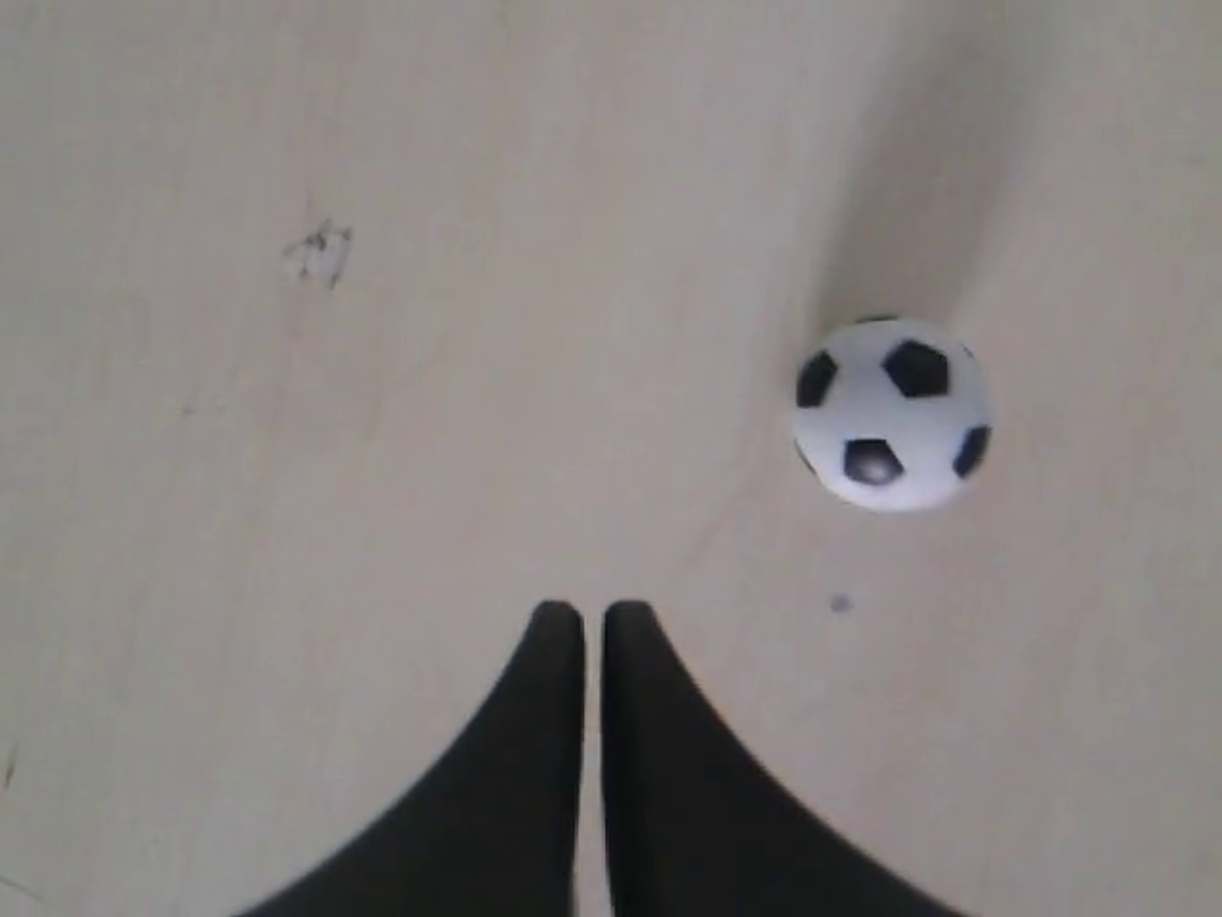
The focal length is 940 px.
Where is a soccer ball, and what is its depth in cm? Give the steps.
Position in the image: (894, 411)
Endpoints: (793, 414), (991, 414)
Span in the image = 991 - 793 = 198 px
Physical span ~ 3.3 cm
Distance from the camera = focal length * physical span / span in the image = 940 * 3.3 / 198 = 15.7 cm
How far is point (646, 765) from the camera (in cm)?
8.0
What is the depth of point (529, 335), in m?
0.182
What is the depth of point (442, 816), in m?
0.071
